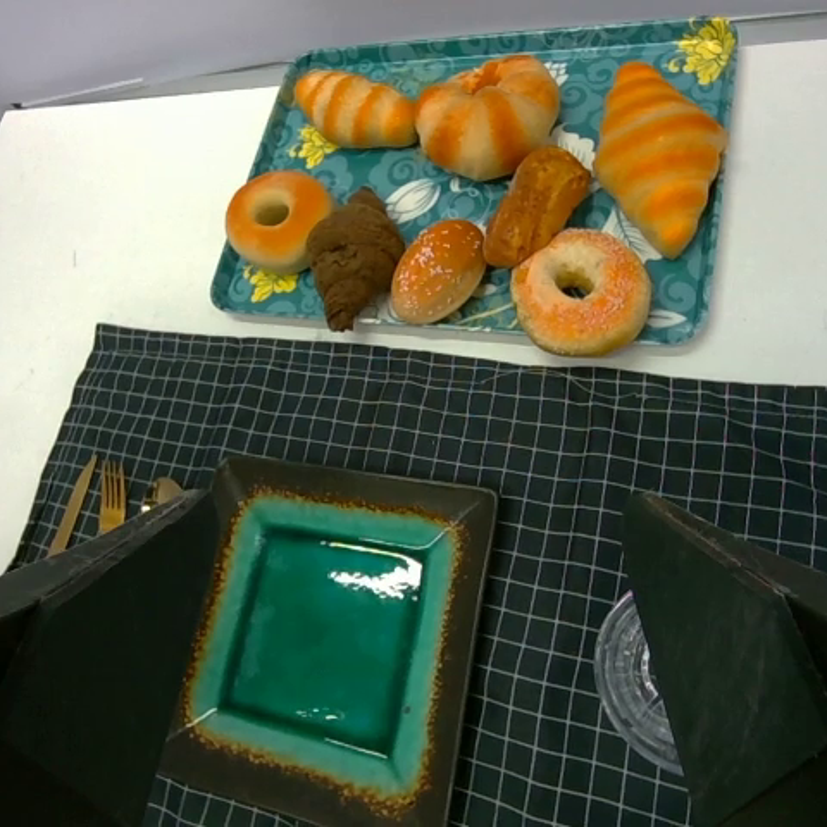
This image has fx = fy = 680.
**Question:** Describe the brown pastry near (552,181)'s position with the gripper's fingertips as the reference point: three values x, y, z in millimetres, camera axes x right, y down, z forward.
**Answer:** (91, -171, 297)

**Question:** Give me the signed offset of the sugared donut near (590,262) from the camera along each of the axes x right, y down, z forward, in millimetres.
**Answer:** (110, -92, 424)

